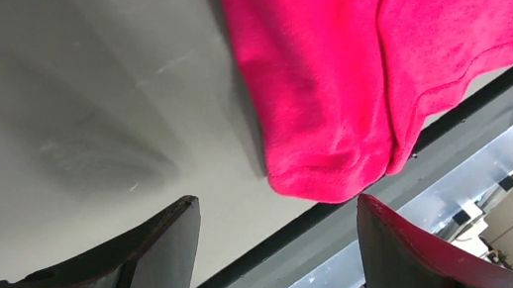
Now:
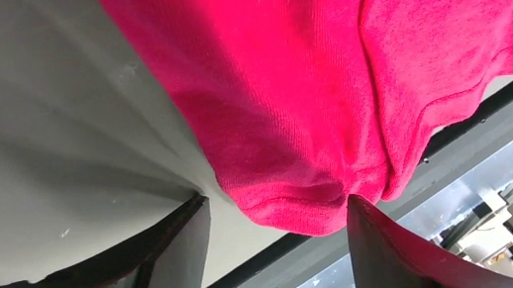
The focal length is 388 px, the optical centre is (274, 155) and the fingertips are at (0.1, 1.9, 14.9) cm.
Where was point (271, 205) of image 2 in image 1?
[297, 174]
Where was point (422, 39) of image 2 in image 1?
[420, 33]
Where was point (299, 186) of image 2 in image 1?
[325, 153]
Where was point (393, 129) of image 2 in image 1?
[397, 108]
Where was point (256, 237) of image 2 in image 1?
[269, 216]
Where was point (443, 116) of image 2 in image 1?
[434, 105]
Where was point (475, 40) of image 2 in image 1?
[460, 37]
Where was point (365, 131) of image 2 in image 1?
[377, 107]
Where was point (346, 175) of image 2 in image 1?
[360, 147]
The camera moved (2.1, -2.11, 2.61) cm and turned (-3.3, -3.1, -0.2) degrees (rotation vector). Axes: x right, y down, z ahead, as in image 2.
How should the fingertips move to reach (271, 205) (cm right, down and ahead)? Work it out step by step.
Same point in image 1: (297, 174)
Lens distortion: small
Corrected for the turn = (297, 174) rotated by (3.3, 3.1, 0.2) degrees = (318, 152)
Shift in y = 152 - 205 = -53 px
Pixels from centre = 152 - 155 = -3 px
Depth = (focal length * move down - pixels from centre * move ahead) / shift = (388 * (-2.11) - (-3) * 2.61) / (-53) = (-818.68 - (-7.83)) / (-53) = -810.85 / (-53) = 15.3 cm
Right of the camera = (x - centre x) * depth / focal length = (271 - 274) * 15.3 / 388 = -0.1 cm
Down from the camera = (y - centre y) * depth / focal length = (205 - 155) * 15.3 / 388 = 2.0 cm
From the fingertips = (right, down, depth) - fingertips = (-0.1, 2.0, 15.3) - (0.1, 1.9, 14.9) = (-0.2, 0.1, 0.4) cm
Between the fingers? yes
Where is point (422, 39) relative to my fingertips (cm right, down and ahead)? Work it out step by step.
Same point in image 1: (420, 33)
Lens distortion: small
Corrected for the turn = (420, 33) rotated by (3.3, 3.1, 0.2) degrees = (448, 5)
Shift in y = 5 - 39 = -34 px
Pixels from centre = 5 - 155 = -150 px
Depth = (focal length * move down - pixels from centre * move ahead) / shift = (388 * (-2.11) - (-150) * 2.61) / (-34) = (-818.68 - (-391.5)) / (-34) = -427.18 / (-34) = 12.6 cm
Right of the camera = (x - centre x) * depth / focal length = (422 - 274) * 12.6 / 388 = 4.8 cm
Down from the camera = (y - centre y) * depth / focal length = (39 - 155) * 12.6 / 388 = -3.8 cm
From the fingertips = (right, down, depth) - fingertips = (4.8, -3.8, 12.6) - (0.1, 1.9, 14.9) = (4.7, -5.7, -2.3) cm
Between the fingers? no
